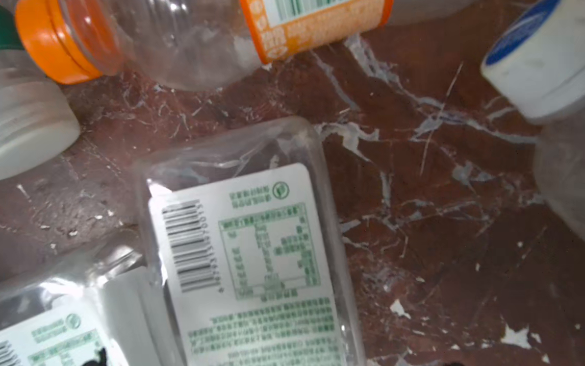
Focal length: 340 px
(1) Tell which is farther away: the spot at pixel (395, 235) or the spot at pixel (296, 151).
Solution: The spot at pixel (395, 235)
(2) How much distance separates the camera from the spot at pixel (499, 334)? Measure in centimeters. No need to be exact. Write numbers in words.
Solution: Fifteen centimetres
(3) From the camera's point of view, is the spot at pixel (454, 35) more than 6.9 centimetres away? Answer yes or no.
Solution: Yes
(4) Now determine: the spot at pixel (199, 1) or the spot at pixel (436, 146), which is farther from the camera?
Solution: The spot at pixel (436, 146)
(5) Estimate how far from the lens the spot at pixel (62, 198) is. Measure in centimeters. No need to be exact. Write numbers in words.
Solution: Fifteen centimetres
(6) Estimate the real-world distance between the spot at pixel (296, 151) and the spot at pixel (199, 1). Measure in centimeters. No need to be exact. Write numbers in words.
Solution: Five centimetres
